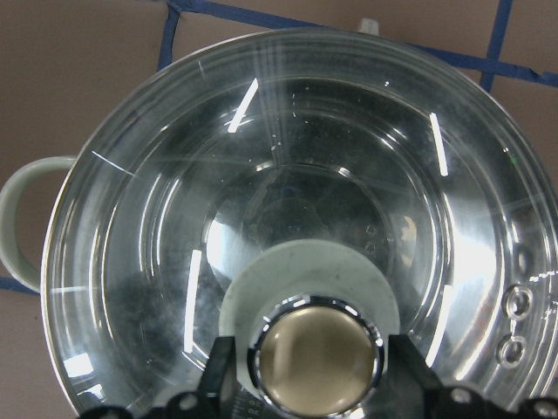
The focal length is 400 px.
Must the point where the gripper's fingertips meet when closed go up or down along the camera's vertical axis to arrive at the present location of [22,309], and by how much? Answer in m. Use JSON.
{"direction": "down", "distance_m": 0.023}

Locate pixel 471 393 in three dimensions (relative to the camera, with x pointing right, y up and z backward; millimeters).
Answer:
(51, -50, -109)

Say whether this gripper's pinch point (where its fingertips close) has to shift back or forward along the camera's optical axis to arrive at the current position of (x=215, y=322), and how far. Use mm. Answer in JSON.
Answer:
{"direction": "forward", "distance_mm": 53}

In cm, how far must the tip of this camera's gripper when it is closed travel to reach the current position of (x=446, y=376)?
9.0

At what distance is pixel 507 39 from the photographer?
302 mm

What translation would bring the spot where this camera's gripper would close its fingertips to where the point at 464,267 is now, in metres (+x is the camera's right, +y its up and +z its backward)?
(0.081, 0.029, -0.045)

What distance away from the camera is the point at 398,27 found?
0.986 ft

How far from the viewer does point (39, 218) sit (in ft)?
1.03

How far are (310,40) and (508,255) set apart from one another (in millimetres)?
136

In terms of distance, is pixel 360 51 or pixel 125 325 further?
pixel 125 325

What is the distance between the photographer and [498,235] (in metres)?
0.19

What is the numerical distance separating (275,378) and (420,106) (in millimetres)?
132

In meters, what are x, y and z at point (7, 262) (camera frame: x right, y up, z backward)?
(-0.133, -0.027, -0.193)

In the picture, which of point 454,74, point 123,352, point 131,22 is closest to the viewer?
point 454,74

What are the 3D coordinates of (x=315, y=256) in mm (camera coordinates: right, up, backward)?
(12, -19, -153)

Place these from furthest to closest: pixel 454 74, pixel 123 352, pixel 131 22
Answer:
1. pixel 131 22
2. pixel 123 352
3. pixel 454 74

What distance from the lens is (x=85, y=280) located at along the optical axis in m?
0.18

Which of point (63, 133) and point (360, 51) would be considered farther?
point (63, 133)

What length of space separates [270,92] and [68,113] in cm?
19.8

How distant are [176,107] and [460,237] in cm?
15.1

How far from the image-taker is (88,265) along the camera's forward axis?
7.27 inches

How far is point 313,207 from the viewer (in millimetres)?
214

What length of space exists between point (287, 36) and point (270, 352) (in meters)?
0.13

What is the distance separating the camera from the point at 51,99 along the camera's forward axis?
1.000 feet

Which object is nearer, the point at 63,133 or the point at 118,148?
the point at 118,148

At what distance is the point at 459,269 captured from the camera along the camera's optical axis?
0.676 feet
